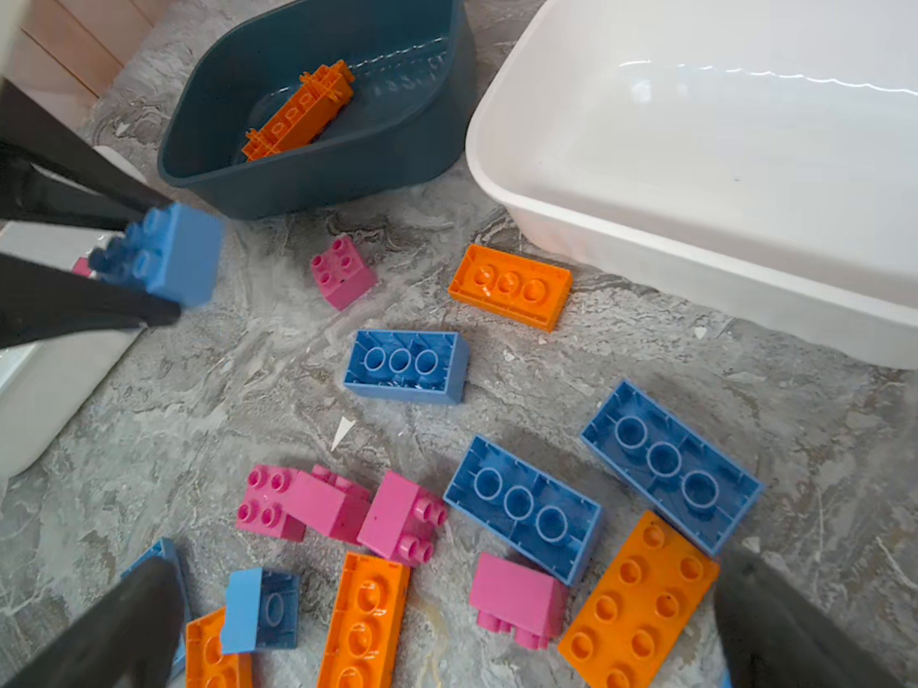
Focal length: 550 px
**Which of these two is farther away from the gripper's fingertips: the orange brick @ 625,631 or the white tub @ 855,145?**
the white tub

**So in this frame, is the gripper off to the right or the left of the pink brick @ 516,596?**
left

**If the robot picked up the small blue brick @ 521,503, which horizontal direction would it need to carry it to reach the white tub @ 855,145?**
right

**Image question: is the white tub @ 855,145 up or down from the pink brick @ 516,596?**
up

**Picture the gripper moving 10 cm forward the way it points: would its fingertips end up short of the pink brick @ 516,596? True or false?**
false

